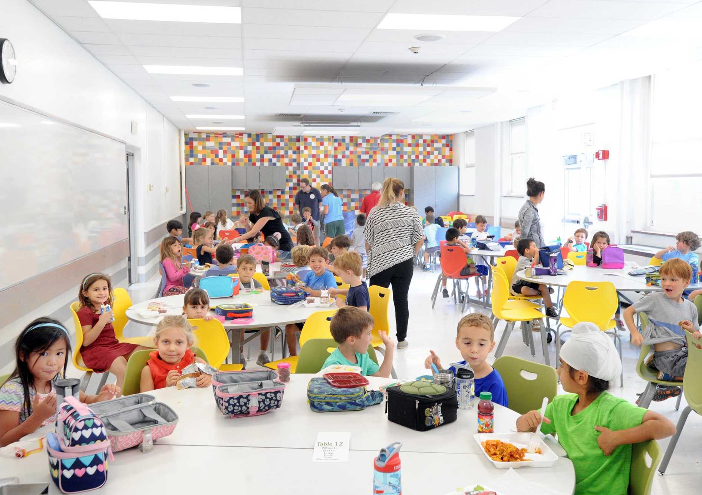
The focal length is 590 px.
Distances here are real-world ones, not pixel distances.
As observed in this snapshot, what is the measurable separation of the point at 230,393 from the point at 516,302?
3.75 m

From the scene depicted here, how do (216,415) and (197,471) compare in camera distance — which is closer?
(197,471)

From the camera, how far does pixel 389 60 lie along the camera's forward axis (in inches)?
246

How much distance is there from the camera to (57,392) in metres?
1.94

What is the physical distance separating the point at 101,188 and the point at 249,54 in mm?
2078

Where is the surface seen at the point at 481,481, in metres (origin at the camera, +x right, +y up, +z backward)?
(0.35, -0.62, -1.59)

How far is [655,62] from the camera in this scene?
652 centimetres

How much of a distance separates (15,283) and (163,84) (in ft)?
14.4

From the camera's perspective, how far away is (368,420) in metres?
1.98

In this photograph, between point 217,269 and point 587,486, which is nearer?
point 587,486

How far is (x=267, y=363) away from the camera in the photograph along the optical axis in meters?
3.84

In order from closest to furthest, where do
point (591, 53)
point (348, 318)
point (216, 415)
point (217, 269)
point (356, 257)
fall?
1. point (216, 415)
2. point (348, 318)
3. point (356, 257)
4. point (217, 269)
5. point (591, 53)

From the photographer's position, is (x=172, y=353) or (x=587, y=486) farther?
(x=172, y=353)

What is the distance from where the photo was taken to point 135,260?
27.8 ft

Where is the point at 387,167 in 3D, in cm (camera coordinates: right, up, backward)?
(87, 191, -1406)

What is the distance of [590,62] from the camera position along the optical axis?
6431mm

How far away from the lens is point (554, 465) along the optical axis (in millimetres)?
1696

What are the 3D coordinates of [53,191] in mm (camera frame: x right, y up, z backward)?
(-2295, 433, -4527)

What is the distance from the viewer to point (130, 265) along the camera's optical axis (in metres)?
8.40

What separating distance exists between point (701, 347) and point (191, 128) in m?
11.8

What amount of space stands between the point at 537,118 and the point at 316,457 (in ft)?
30.2

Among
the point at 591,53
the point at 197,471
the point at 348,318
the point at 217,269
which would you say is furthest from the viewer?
the point at 591,53

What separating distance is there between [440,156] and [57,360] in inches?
522
